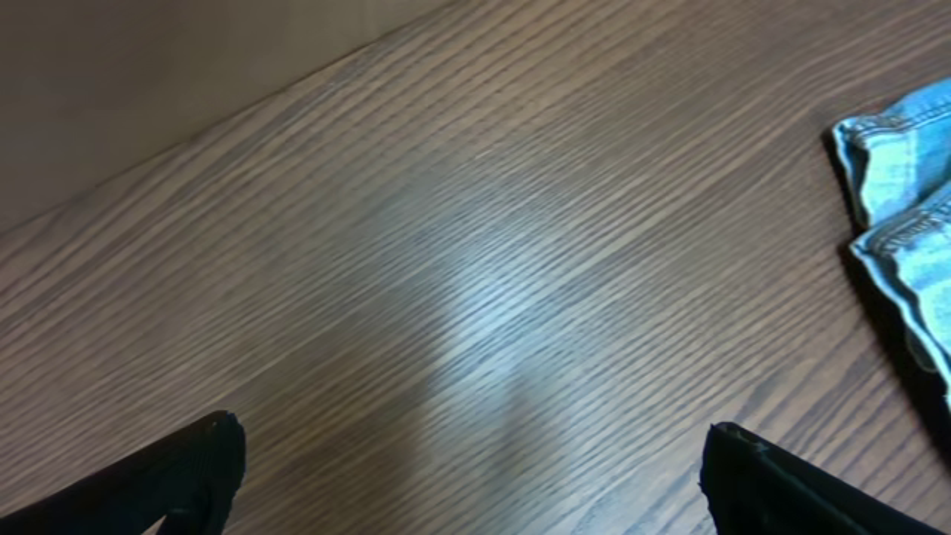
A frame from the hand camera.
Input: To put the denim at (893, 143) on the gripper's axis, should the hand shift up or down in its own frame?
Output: up
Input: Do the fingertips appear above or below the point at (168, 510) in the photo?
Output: above
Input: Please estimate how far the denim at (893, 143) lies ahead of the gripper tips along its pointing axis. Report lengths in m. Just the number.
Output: 0.184
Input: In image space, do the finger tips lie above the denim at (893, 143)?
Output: no
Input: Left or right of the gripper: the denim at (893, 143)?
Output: right
